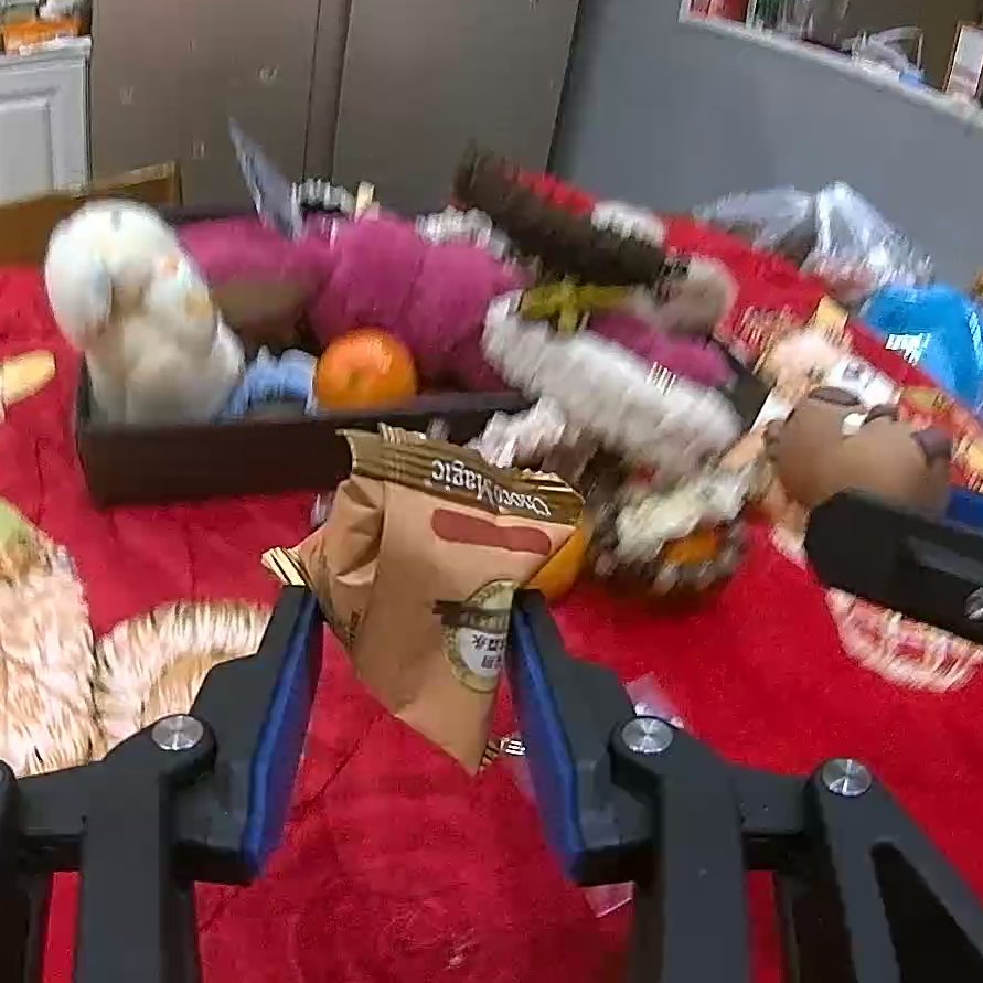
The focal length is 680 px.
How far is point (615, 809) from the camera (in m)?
0.071
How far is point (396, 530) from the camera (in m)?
0.097
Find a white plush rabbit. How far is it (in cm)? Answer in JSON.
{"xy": [132, 302], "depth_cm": 21.9}
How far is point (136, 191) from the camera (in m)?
0.503
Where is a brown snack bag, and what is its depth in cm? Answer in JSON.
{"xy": [420, 556], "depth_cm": 9.7}
